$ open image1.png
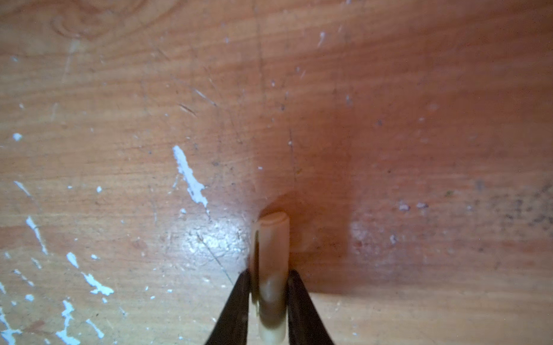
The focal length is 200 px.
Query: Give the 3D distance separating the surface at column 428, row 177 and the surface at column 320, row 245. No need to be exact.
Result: Around 2in
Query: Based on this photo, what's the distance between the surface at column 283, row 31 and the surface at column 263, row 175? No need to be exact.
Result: Around 2in
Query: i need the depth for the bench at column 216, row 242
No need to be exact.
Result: Around 4in
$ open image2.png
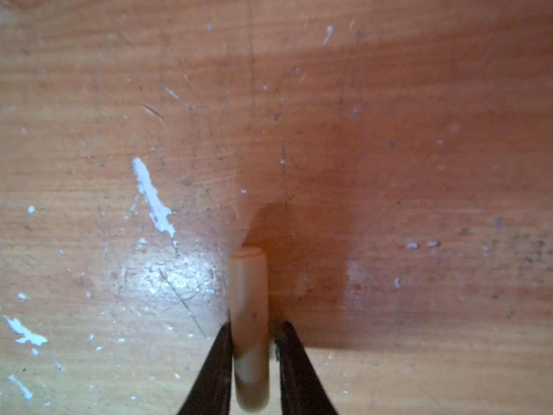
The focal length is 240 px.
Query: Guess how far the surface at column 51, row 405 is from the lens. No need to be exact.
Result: Around 5in
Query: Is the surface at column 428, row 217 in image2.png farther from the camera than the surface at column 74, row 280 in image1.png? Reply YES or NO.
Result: NO
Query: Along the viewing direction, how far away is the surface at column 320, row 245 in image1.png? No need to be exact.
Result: Around 4in
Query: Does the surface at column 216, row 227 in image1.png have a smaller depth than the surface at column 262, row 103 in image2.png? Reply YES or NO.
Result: NO
